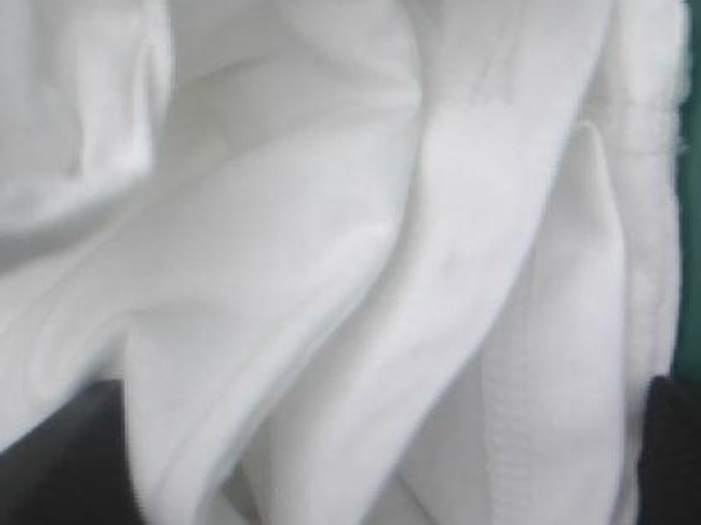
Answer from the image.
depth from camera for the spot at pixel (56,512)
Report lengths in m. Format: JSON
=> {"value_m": 0.096}
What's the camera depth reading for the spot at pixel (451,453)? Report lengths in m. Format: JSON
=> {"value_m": 0.121}
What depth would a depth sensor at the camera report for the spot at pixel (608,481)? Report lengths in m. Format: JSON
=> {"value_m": 0.118}
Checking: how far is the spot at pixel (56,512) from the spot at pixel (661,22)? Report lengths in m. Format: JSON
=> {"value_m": 0.101}
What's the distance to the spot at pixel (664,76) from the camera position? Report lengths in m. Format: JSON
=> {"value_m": 0.117}
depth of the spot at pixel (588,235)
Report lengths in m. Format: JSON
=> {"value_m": 0.120}
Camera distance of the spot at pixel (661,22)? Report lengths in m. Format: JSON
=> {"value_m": 0.117}
